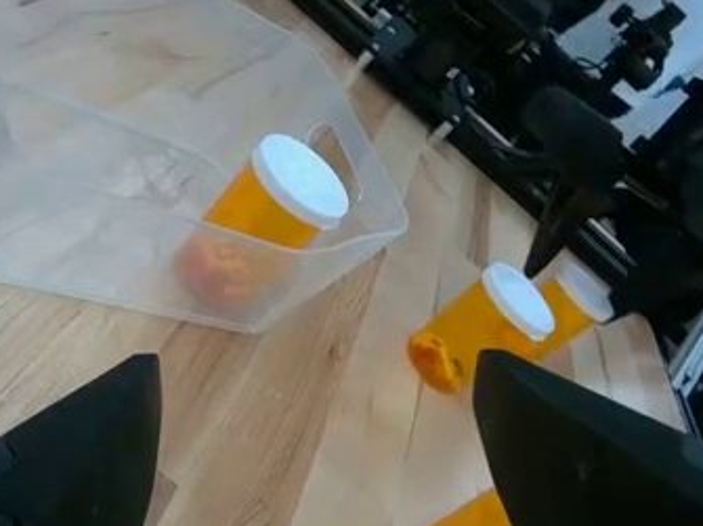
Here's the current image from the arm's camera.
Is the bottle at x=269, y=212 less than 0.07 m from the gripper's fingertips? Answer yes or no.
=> No.
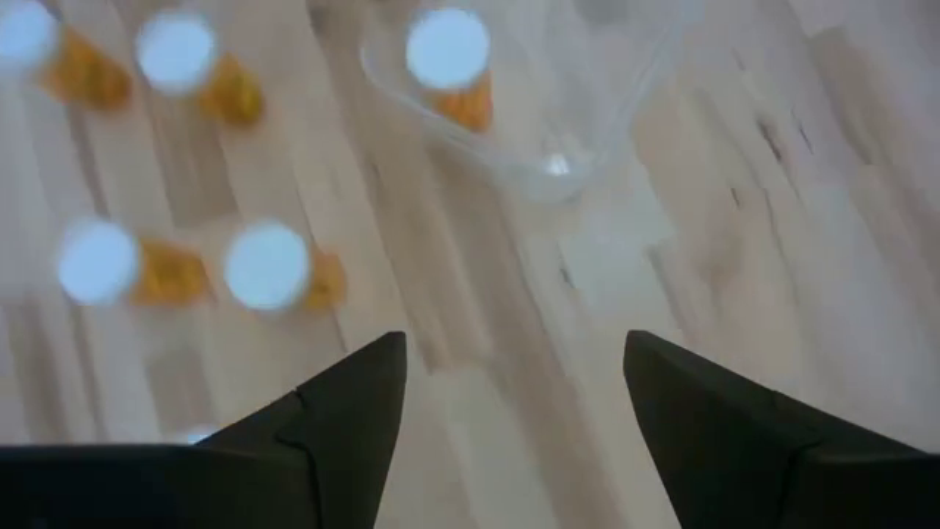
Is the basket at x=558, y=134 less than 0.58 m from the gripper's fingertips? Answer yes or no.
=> Yes.
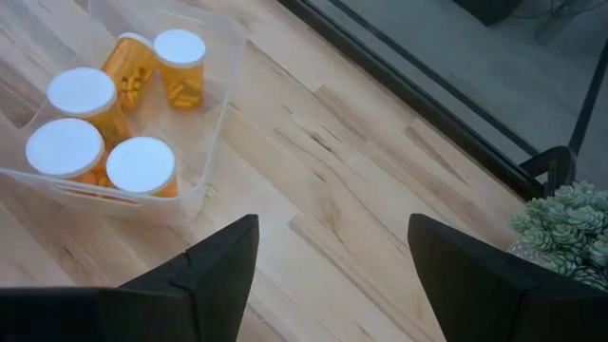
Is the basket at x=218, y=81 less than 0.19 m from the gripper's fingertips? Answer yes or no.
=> No.
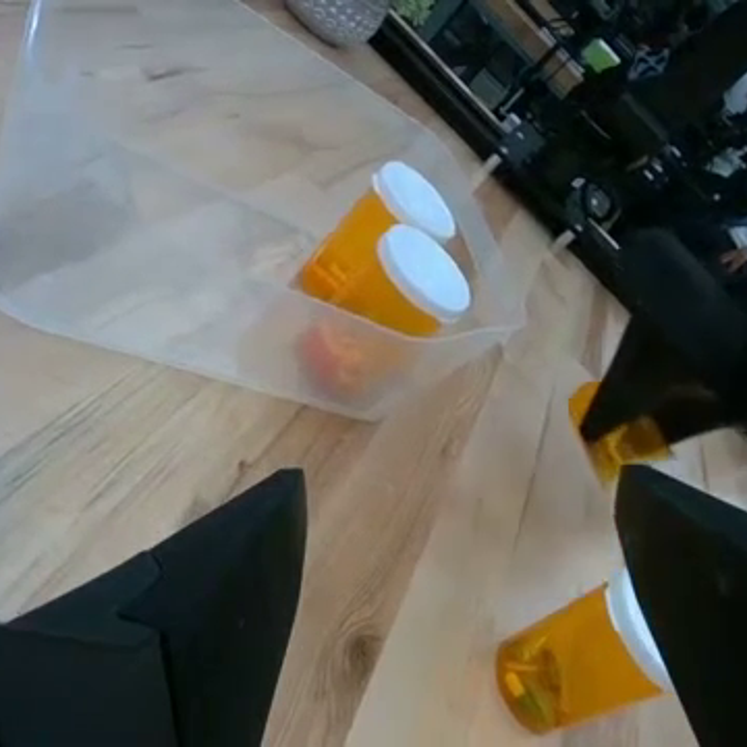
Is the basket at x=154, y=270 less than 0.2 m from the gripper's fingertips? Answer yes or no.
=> Yes.
